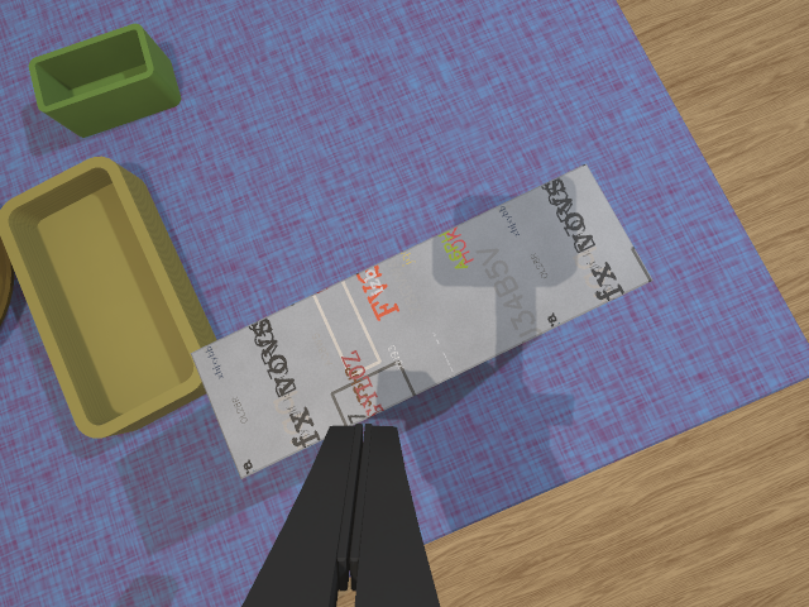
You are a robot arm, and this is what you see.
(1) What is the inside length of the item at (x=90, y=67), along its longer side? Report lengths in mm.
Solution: 71
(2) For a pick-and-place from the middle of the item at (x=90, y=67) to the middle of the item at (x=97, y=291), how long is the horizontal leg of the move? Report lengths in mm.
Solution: 148
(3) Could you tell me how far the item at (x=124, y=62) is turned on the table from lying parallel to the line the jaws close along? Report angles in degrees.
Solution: 19
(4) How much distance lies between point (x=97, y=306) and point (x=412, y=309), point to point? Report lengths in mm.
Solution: 240
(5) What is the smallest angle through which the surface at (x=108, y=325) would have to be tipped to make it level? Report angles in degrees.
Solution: 0
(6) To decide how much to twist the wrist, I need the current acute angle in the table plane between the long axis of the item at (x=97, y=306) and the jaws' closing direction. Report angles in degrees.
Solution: 61
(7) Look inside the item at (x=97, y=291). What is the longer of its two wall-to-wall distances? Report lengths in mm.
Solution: 153
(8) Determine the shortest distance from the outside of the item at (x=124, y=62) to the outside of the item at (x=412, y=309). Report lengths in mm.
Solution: 197
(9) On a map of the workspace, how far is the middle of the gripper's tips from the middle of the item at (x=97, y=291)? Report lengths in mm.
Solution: 198
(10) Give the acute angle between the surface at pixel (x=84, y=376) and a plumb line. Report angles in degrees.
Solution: 0
